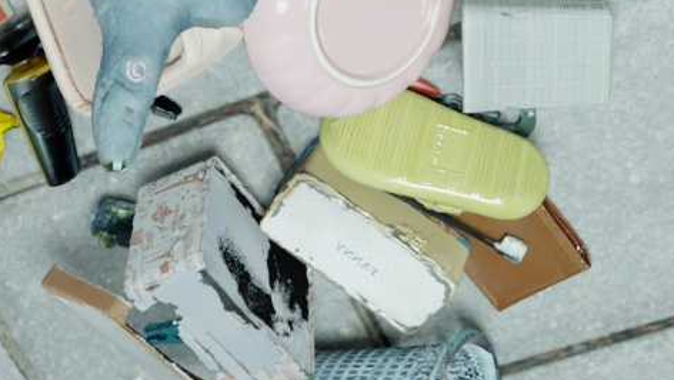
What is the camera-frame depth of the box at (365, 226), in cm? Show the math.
Opposite edges: (282, 181), (448, 301)
Real size parallel to the image plane ≈ 17.4 cm
Size in pixels = sqrt((448 - 282)^2 + (301 - 181)^2) = 205 px
Focal length ≈ 1310 px
Distance = focal length * real size / size in pixels = 1310 * 17.4 / 205 = 111.2 cm
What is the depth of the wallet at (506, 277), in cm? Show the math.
Opposite edges: (464, 272), (569, 222)
Real size parallel to the image plane ≈ 10.0 cm
Size in pixels = sqrt((569 - 464)^2 + (272 - 222)^2) = 116 px
Distance = focal length * real size / size in pixels = 1310 * 10.0 / 116 = 112.9 cm
